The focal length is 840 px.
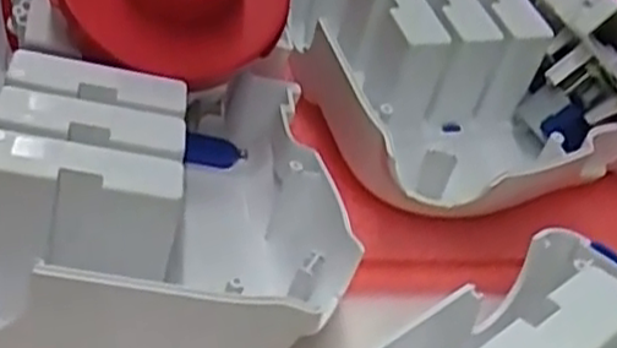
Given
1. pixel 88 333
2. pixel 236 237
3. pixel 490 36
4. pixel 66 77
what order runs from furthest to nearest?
pixel 490 36
pixel 236 237
pixel 66 77
pixel 88 333

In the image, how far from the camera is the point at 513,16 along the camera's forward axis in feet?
1.151

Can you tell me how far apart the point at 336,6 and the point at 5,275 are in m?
0.204

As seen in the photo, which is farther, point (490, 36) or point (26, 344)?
point (490, 36)

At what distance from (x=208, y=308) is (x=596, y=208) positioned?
0.187 metres

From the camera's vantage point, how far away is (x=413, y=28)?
1.092 feet

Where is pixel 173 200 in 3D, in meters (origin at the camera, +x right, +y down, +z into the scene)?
(-0.039, 0.008, 0.238)

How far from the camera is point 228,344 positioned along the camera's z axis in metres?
0.246

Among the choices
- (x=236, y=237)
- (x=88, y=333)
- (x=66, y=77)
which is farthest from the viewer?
(x=236, y=237)

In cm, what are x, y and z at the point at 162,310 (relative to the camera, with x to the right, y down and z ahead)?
(-4.1, 3.8, 23.3)

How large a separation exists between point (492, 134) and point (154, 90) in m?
0.165

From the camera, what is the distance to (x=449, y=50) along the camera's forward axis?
0.335 m

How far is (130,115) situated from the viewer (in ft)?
0.871

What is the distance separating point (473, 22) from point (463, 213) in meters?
0.080

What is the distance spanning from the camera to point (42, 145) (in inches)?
9.42

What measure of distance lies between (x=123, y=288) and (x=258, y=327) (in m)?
0.042

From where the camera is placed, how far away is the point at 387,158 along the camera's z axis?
0.307 meters

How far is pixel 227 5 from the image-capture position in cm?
29.7

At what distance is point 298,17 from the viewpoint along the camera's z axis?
39.7 centimetres

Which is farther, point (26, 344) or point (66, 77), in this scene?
point (66, 77)

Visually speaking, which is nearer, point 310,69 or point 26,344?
point 26,344

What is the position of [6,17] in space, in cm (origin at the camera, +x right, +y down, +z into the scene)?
(-11.4, -5.9, 31.1)
